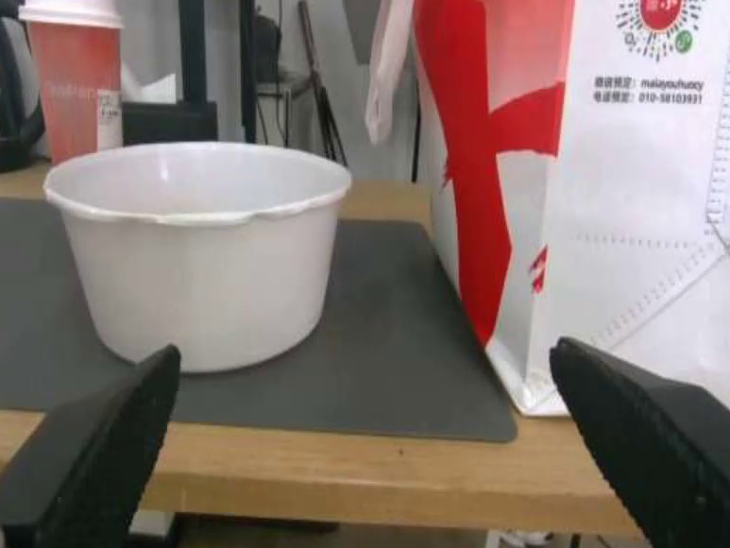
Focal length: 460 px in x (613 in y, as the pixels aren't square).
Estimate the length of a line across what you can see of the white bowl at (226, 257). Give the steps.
Real size ≈ 18.2 cm
Edge pixels: (75, 257), (331, 257)
Size in the image = 331 − 75 = 256 px
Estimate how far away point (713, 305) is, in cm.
28.5
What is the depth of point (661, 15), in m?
0.251
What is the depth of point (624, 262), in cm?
28.2
